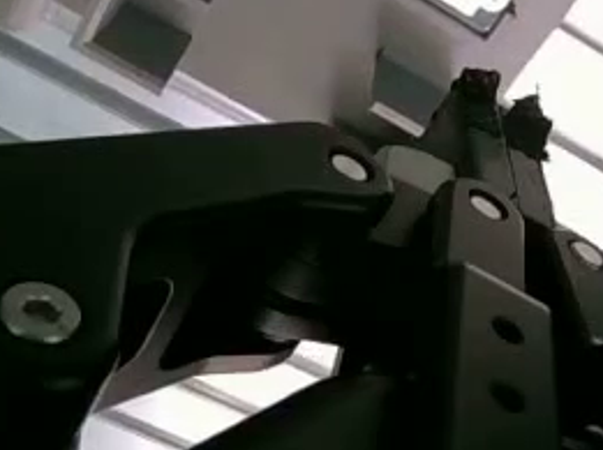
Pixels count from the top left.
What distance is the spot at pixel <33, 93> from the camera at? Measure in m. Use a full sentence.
The spot at pixel <33, 93> sits 0.368 m from the camera.
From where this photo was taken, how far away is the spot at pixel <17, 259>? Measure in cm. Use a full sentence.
From the lens, the spot at pixel <17, 259> is about 8.1 cm away.
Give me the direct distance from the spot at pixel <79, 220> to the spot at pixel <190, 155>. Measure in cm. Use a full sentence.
The estimated distance from the spot at pixel <190, 155> to the spot at pixel <79, 220> is 1.9 cm.
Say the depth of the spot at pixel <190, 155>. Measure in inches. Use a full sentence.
The z-distance from the camera to the spot at pixel <190, 155> is 4.1 in.
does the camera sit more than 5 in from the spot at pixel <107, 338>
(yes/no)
no
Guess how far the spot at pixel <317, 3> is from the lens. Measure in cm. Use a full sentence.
From the lens, the spot at pixel <317, 3> is about 32.6 cm away.
